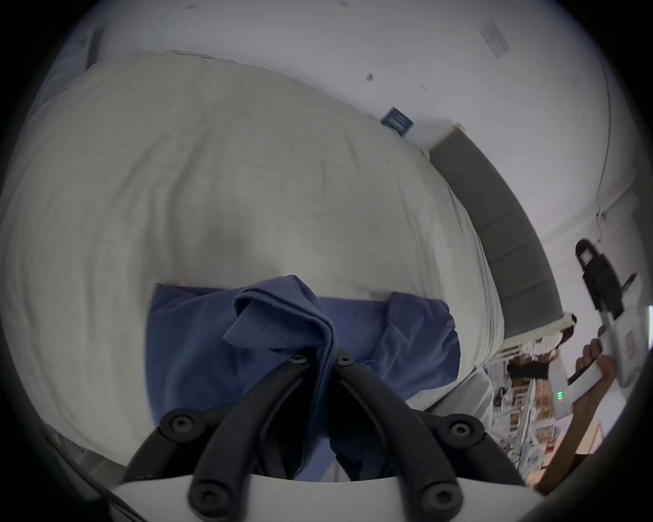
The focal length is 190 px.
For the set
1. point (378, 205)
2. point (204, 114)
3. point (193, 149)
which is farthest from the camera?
point (378, 205)

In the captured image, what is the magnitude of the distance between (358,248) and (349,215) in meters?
0.059

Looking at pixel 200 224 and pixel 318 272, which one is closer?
pixel 200 224

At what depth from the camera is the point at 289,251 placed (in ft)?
0.755

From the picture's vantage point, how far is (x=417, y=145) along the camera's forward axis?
1.014 metres

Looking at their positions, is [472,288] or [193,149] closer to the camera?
[193,149]

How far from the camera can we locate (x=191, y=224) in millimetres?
172

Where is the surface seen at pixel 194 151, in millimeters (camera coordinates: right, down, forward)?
(-183, -153, 198)

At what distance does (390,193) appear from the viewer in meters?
0.433

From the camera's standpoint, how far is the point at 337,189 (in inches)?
12.93

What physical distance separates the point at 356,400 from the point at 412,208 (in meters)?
0.500

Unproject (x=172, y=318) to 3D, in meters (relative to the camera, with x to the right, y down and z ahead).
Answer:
(-0.130, 0.047, 0.125)

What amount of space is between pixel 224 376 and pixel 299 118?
1.644 feet

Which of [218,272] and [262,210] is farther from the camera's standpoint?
[262,210]

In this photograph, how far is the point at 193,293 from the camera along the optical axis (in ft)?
0.501

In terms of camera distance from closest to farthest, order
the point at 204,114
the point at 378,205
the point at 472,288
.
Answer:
1. the point at 204,114
2. the point at 378,205
3. the point at 472,288

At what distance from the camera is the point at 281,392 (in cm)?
6.2

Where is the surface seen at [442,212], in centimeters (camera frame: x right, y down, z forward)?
(41.0, -17.5, 59.4)

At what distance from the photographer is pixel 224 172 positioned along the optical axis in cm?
21.6

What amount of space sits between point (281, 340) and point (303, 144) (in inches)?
13.96

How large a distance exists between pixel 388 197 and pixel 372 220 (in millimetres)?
119

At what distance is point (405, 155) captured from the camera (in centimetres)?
67.6

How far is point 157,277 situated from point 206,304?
6.0 cm
